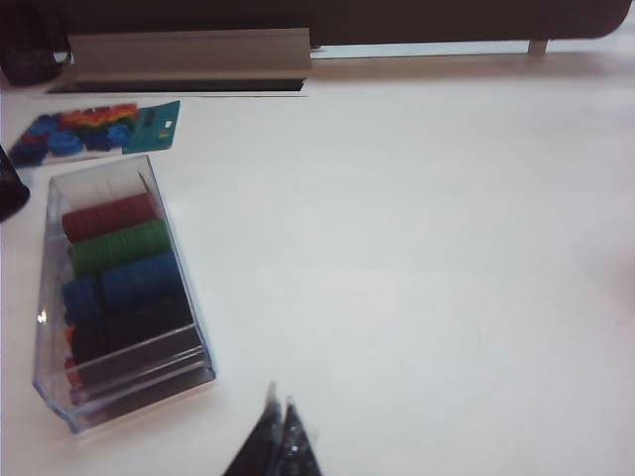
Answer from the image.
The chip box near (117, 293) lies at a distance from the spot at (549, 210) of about 30 cm.
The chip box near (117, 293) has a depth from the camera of 25 cm.
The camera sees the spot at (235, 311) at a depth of 28 cm.
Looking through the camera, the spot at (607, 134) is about 43 cm away.
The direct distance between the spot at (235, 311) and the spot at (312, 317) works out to 5 cm.
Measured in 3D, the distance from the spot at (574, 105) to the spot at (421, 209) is 27 cm.
